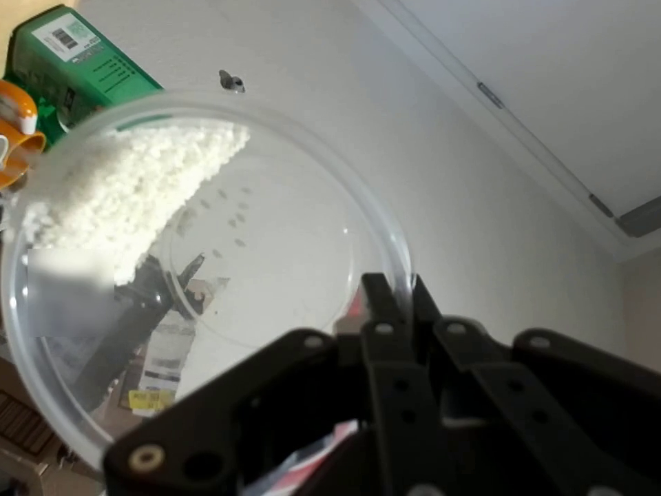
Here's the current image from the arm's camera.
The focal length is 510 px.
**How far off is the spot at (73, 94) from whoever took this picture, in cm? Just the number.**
55.7

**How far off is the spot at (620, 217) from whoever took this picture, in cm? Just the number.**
238.6

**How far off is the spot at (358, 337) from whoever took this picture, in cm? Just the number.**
13.3

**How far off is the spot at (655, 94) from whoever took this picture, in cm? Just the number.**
197.6

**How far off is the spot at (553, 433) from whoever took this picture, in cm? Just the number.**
8.6

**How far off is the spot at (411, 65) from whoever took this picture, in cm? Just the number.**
223.9

